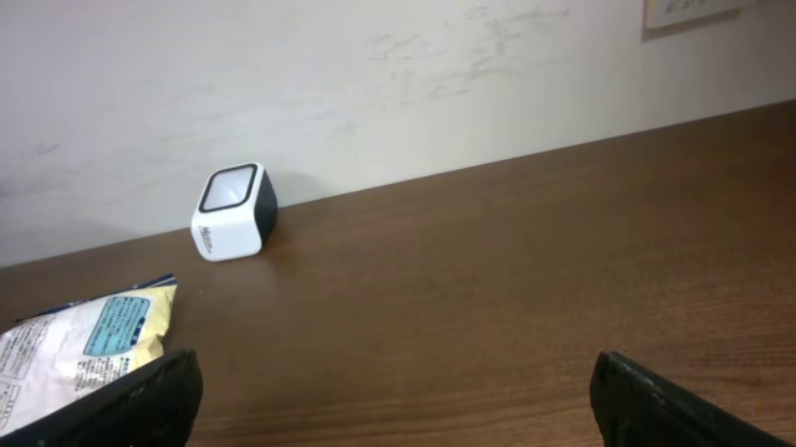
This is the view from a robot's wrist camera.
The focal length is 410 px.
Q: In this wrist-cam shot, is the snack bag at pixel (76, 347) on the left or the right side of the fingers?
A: Left.
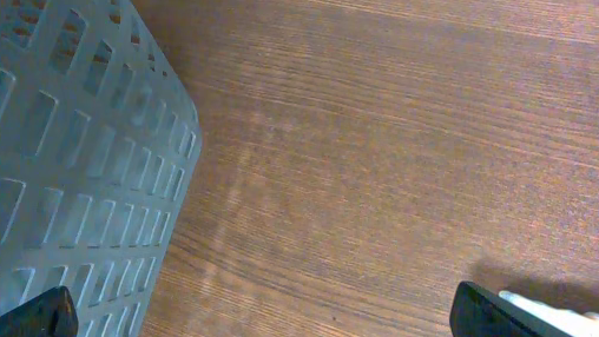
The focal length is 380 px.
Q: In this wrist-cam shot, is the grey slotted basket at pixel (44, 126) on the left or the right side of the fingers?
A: Left.
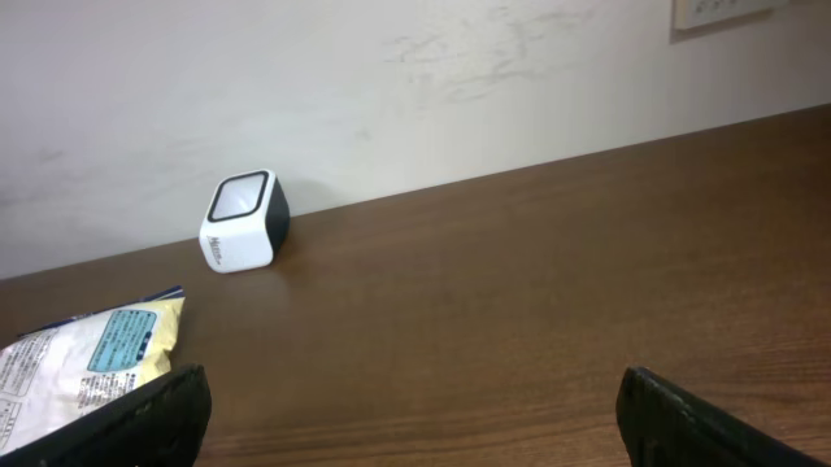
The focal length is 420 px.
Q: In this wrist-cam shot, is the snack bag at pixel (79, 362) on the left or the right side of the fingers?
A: Left.
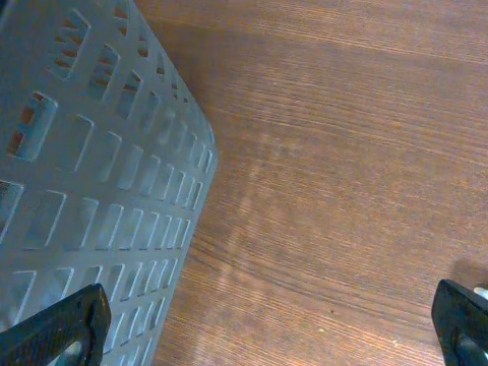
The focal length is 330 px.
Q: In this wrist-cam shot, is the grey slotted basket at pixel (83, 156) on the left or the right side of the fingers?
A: Left.
